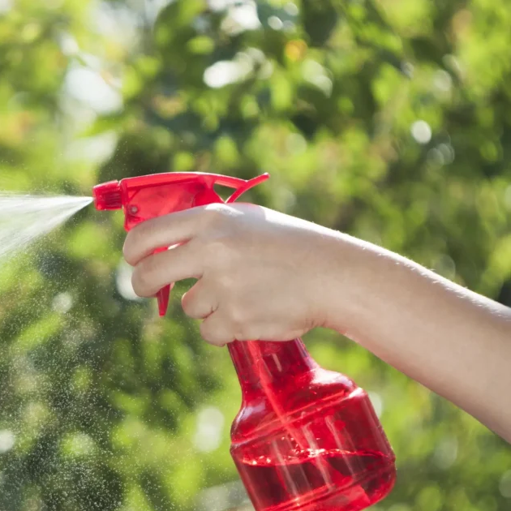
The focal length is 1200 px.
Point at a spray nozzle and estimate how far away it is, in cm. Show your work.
Pixel: (166, 199)
Endpoints: (96, 208), (268, 177)
Size in pixels = sqrt((268 - 96)^2 + (208 - 177)^2) = 175 px
Physical size: about 9.8 cm
Distance = focal length * physical size / size in pixels = 1200 * 9.8 / 175 = 67.2 cm
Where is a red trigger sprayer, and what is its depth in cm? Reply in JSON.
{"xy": [282, 394], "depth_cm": 70.7}
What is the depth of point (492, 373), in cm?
67.4
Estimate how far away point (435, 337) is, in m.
0.679
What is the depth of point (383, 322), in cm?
68.6
